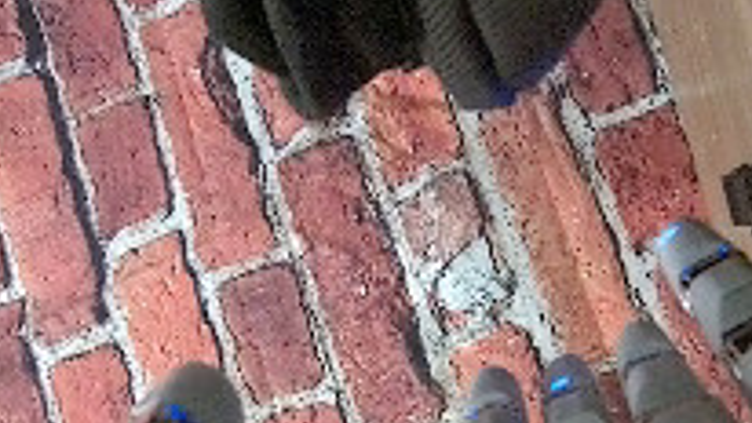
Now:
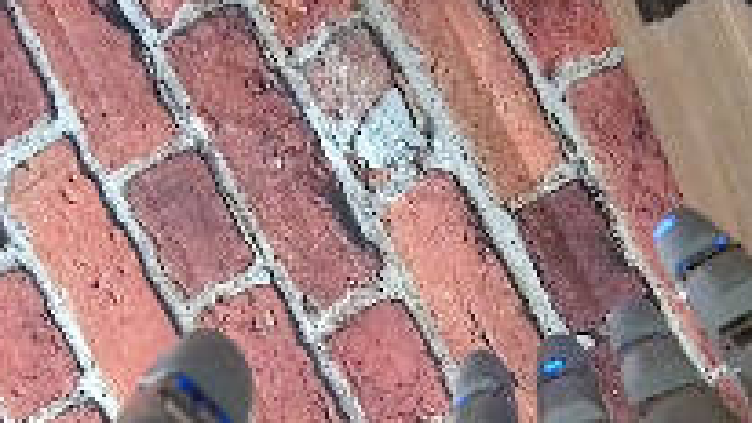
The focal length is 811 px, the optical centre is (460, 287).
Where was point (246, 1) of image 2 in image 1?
[359, 135]
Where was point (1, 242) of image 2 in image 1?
[101, 318]
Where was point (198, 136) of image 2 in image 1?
[293, 252]
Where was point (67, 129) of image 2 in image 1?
[179, 226]
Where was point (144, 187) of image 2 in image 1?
[236, 291]
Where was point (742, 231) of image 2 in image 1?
out of view
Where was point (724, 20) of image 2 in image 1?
out of view
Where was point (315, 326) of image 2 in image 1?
out of view
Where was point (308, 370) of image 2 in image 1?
out of view
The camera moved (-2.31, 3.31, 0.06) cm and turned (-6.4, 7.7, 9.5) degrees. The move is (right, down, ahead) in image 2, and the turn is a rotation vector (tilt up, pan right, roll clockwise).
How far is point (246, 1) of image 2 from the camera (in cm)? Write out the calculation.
In image 1: (359, 135)
Lens distortion: small, but non-square pixels can throw off triangulation
Estimated depth ~ 52.7 cm
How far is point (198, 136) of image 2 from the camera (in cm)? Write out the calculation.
In image 1: (293, 252)
Lens distortion: small, but non-square pixels can throw off triangulation
Estimated depth ~ 52.8 cm
